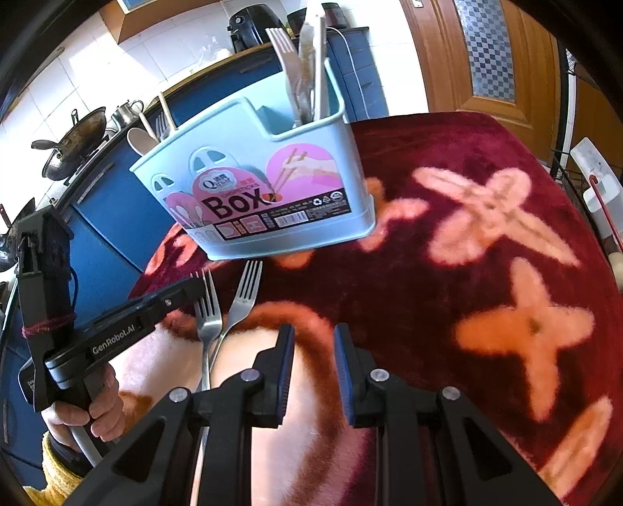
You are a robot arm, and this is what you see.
Query: Quick check: how far is the spot at (163,357) from the spot at (285,351)? [cm] Return JSON.
Result: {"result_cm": 16.6}
Query: What's the camera depth reading for the spot at (401,230)? [cm] Return JSON.
Result: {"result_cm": 18.6}
Query: Need depth of the spot at (410,369) from the camera. [cm] Return JSON.
Result: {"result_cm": 11.7}
Query: Looking at this photo, what's the depth of the spot at (474,397)? [cm] Return JSON.
Result: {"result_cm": 9.2}
Query: Tell me the distance between the camera and the spot at (285,351). [cm] Return JSON.
Result: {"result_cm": 9.7}
Query: Is the gap between the camera and the spot at (438,95) smaller than 200cm? Return JSON.
Result: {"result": true}
Query: What depth does the camera see the spot at (163,357) at? [cm] Return JSON.
Result: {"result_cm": 18.6}
Query: Determine whether the spot at (331,293) is located at a distance greater than 40cm from the camera. Return JSON.
Result: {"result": false}
